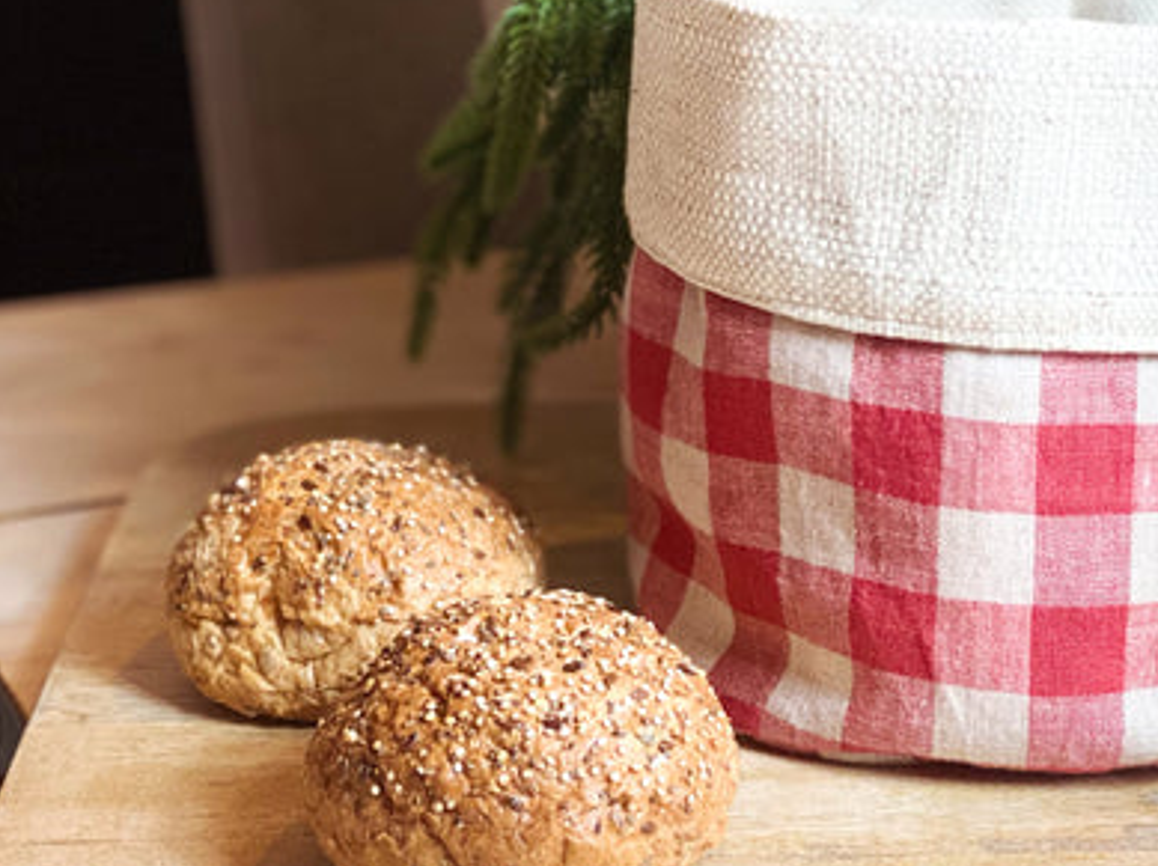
direct distance the fabric bread basket at (1034, 322)–the bread roll at (522, 766): 13.5 centimeters
sensor-to-beige folded fabric cuff distance: 68.4 centimeters
